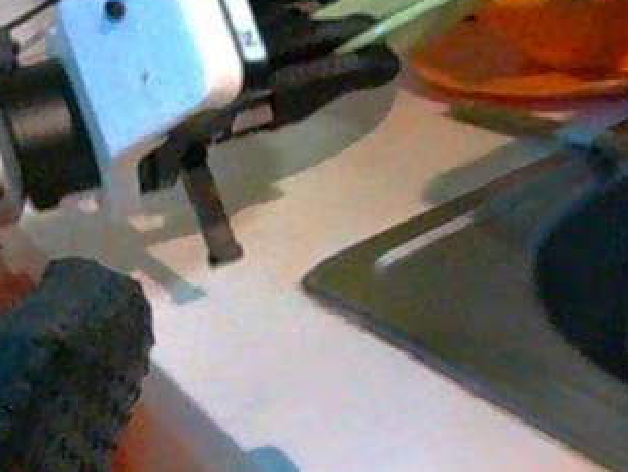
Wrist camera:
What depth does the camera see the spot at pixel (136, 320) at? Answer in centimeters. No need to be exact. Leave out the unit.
10
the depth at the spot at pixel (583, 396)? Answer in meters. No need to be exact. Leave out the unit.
0.24
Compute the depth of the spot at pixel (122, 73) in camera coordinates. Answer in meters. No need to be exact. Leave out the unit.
0.23
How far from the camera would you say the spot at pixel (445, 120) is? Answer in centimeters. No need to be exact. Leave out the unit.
47
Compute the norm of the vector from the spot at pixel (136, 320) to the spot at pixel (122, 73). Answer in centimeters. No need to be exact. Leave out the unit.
15
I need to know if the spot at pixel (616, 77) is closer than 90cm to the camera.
Yes
